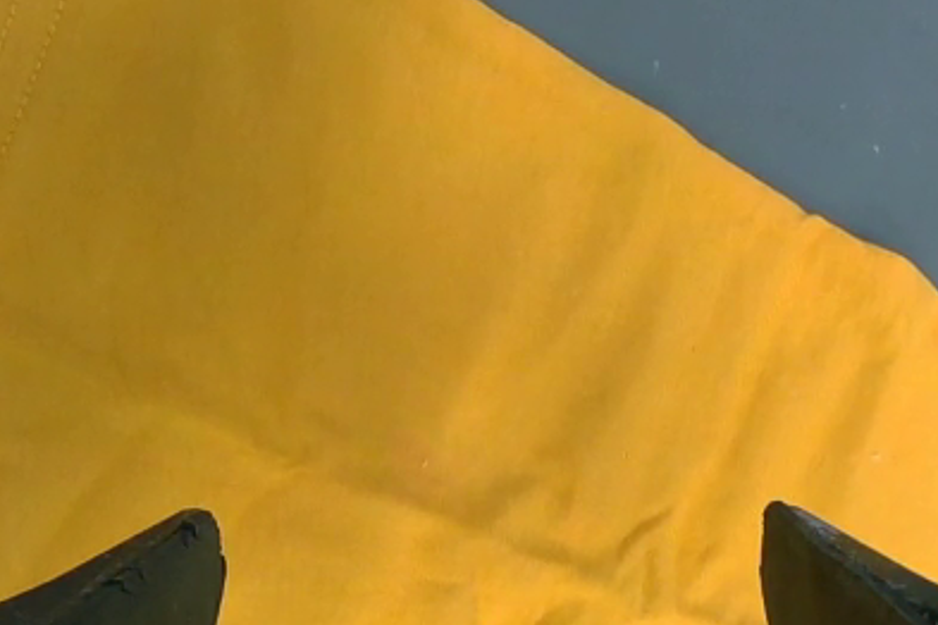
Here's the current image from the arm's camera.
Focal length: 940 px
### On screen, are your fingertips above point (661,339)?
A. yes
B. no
B.

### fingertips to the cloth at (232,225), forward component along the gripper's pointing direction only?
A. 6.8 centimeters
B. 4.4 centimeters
A.

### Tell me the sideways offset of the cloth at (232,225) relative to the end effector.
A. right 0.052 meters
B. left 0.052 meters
B.

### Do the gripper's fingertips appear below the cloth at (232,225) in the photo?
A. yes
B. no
A.

